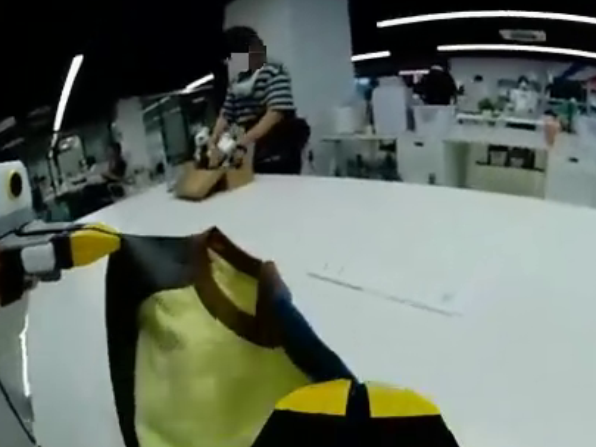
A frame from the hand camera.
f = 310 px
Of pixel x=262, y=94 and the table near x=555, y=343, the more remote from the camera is pixel x=262, y=94.
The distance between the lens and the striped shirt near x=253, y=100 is one hundred fifty-two centimetres.
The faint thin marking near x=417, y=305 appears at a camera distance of forty-three centimetres.
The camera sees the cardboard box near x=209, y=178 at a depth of one hundred twenty-seven centimetres.
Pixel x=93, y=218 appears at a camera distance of one hundred forty-one centimetres.
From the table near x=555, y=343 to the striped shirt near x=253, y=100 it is one hundred fifty-eight centimetres.
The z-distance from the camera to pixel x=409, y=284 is forty-nine centimetres.
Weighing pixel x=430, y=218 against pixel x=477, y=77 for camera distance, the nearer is pixel x=430, y=218.
